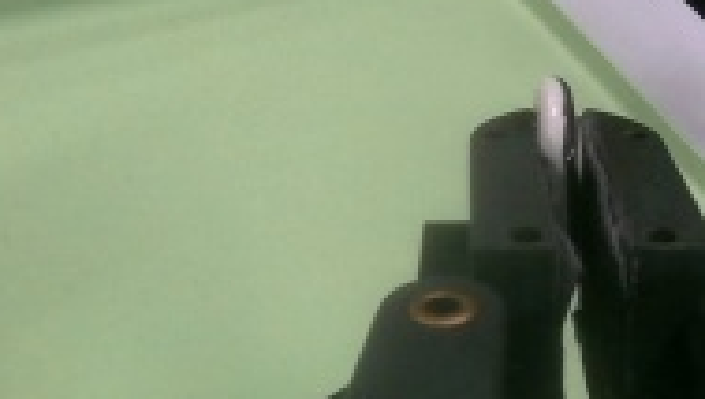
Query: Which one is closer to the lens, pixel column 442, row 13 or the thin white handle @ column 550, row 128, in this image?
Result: The thin white handle @ column 550, row 128.
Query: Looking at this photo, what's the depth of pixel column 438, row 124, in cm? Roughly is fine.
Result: 29 centimetres.
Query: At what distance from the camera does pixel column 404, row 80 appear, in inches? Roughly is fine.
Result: 12 inches.
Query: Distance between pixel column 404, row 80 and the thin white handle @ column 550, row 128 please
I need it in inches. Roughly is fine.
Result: 8 inches.
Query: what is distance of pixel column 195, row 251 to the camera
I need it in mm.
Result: 210 millimetres.
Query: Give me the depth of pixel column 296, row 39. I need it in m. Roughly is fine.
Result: 0.28 metres.
